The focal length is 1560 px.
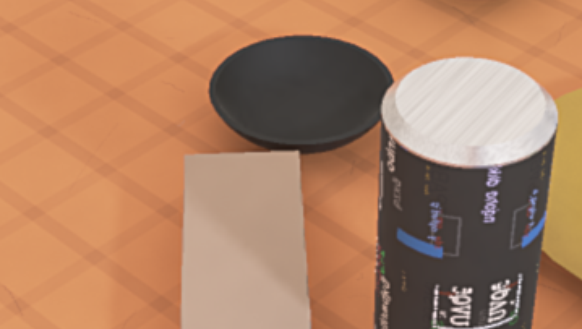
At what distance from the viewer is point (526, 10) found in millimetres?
754

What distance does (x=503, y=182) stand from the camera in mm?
460

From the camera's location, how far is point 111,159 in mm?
667

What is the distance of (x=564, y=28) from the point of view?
74.2 centimetres

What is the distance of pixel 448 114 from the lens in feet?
1.53

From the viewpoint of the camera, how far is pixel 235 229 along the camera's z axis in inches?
23.20

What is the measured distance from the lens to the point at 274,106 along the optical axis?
68.9 cm
